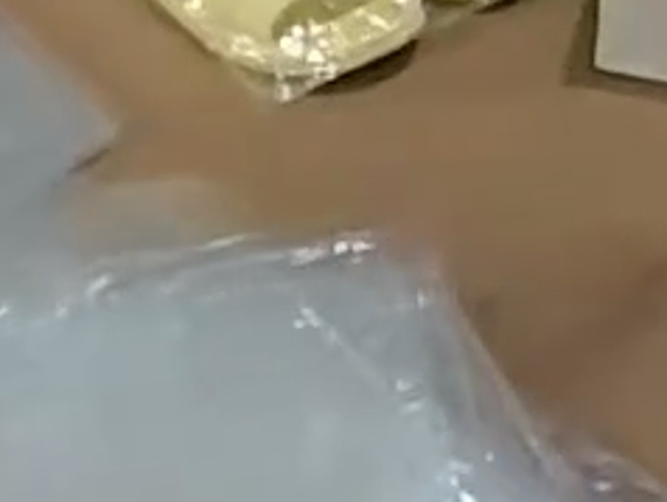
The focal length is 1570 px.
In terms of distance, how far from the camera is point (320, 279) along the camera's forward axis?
0.710m

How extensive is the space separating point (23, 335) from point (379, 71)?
9.79 inches

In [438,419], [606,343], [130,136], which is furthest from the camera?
[130,136]

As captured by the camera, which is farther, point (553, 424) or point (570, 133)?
point (570, 133)

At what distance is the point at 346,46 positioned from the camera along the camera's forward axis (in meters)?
0.831

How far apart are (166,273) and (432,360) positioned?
0.137 m

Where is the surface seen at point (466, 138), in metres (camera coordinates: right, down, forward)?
(0.067, -0.057, 0.791)

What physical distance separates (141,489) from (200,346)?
3.02 inches

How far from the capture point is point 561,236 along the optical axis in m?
0.746

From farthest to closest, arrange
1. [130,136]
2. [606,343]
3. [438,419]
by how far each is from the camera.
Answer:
[130,136] → [606,343] → [438,419]

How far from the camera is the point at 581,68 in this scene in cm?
84.7

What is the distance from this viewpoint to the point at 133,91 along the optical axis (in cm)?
82.5

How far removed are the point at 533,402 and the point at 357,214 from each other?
0.413ft

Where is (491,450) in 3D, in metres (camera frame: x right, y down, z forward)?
(0.065, 0.082, 0.644)

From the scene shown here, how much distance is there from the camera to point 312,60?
0.820 m

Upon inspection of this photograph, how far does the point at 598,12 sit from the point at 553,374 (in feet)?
0.745

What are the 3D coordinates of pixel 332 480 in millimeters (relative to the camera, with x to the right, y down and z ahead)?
(0, 93, 639)

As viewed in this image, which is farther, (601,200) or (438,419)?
(601,200)

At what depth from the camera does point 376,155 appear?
0.778 metres

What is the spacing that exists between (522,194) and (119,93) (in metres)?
0.220

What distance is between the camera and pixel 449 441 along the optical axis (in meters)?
0.645

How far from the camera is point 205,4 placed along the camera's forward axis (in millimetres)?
858

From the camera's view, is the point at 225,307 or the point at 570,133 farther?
the point at 570,133
